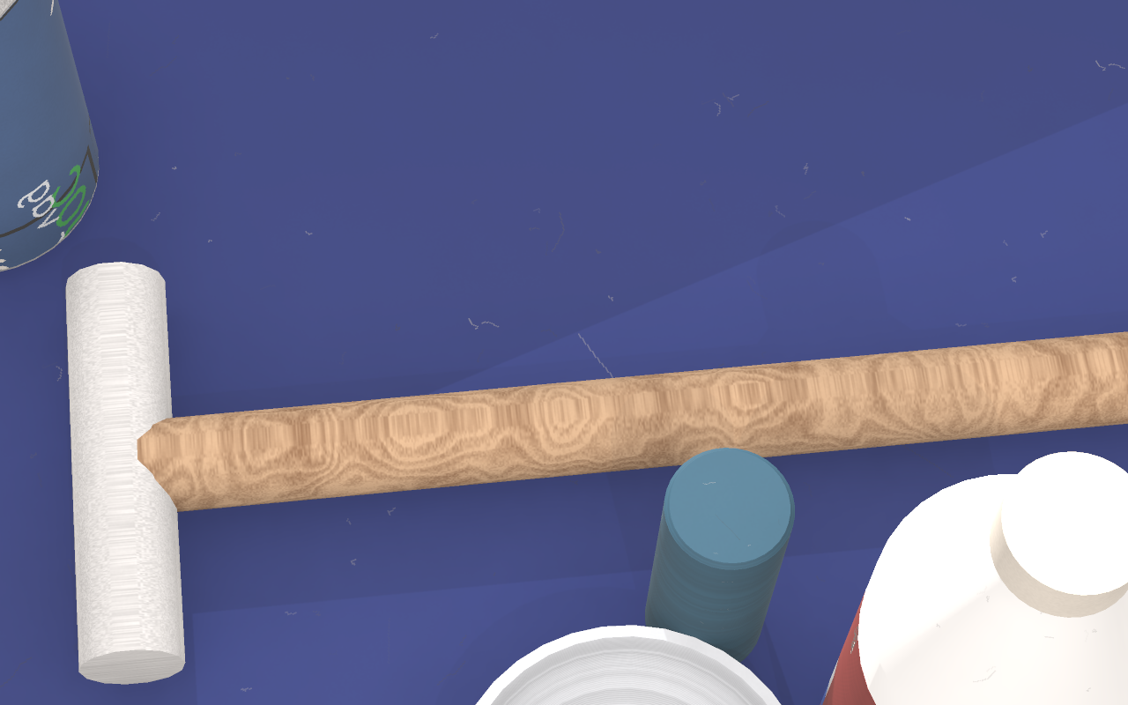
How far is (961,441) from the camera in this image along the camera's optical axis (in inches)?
27.98

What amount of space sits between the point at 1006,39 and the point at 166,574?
0.29m

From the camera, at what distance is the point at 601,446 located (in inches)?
26.92

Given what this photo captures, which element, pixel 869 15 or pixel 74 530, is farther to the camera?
pixel 869 15

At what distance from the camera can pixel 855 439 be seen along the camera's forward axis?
2.272 ft

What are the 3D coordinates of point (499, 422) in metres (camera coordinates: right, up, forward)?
(-0.017, -0.018, 0.681)

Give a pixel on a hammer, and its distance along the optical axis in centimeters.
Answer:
[477,439], 68.0 centimeters

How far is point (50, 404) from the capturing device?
27.85 inches

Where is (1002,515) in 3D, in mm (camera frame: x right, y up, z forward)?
(85, -32, 504)

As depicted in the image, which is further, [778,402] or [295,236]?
[295,236]

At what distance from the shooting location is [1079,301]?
73.0 cm

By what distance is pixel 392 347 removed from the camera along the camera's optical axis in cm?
71.8

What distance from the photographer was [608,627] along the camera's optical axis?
0.66m

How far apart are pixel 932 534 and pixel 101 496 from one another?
9.15 inches

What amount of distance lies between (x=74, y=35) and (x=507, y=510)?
19.5 cm

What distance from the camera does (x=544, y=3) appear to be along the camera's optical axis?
767 millimetres

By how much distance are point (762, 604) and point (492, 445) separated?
0.283 ft

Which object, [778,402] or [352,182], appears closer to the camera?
[778,402]
